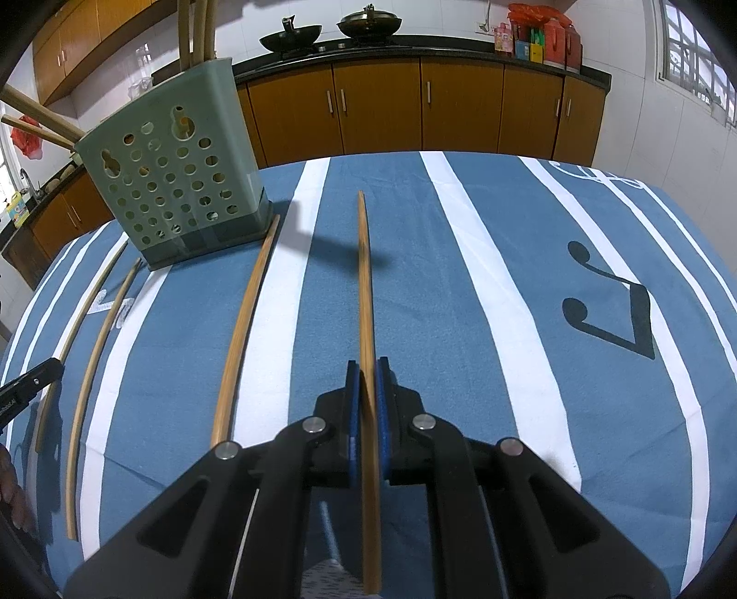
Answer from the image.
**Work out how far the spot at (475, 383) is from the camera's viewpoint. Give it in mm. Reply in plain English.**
It's about 121 mm away.

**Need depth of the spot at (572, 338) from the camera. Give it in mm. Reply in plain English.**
The spot at (572, 338) sits about 128 mm away.

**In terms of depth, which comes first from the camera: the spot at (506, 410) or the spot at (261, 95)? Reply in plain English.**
The spot at (506, 410) is nearer.

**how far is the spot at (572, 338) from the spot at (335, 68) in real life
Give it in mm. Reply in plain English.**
Just about 1264 mm.

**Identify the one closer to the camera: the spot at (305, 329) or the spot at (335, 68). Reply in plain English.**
It looks like the spot at (305, 329) is nearer.

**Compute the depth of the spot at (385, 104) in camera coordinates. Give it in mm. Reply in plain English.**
Somewhere near 1028 mm.

